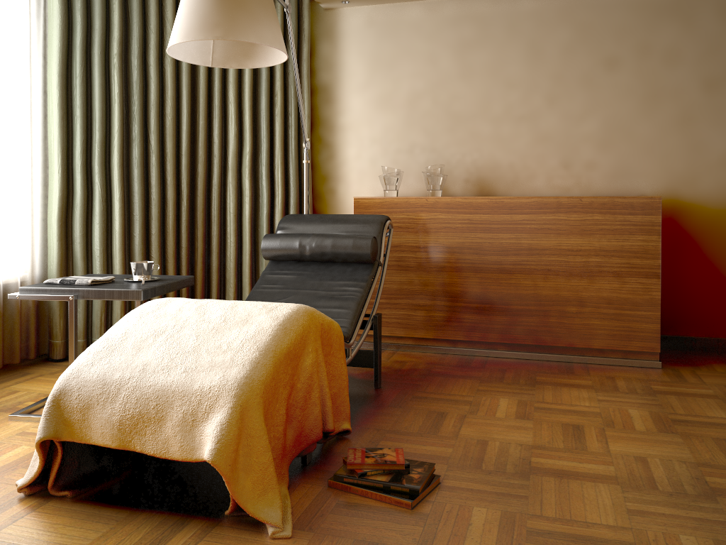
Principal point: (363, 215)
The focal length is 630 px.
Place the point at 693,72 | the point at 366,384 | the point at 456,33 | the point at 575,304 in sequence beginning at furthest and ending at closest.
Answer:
the point at 456,33, the point at 693,72, the point at 575,304, the point at 366,384

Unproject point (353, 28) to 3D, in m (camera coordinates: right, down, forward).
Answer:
(-0.06, -1.24, 4.16)

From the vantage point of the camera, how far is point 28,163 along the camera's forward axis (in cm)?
326

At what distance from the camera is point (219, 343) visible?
1.84m

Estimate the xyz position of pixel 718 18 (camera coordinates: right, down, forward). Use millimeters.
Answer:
(2016, -1122, 3550)

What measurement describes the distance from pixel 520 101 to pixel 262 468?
114 inches

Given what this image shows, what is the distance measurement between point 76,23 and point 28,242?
1192mm

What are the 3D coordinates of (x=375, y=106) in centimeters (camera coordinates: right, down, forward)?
(8, -72, 412)

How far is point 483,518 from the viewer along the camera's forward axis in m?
1.68

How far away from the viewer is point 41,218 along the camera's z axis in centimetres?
336

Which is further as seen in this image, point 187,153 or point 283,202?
point 283,202

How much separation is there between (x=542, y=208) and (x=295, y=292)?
1449mm

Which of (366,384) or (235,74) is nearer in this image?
(366,384)

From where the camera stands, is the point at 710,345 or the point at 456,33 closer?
the point at 710,345

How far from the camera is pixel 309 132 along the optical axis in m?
4.02

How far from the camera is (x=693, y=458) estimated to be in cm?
210

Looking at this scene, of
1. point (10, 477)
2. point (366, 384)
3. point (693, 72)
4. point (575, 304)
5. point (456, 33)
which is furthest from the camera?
point (456, 33)

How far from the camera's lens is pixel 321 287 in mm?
2879

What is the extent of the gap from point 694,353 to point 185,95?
3.30 meters

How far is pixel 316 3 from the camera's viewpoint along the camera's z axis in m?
4.23

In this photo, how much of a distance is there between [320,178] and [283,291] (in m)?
1.47

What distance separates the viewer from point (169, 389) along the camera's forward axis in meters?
1.69

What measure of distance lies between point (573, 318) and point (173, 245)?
7.47 feet
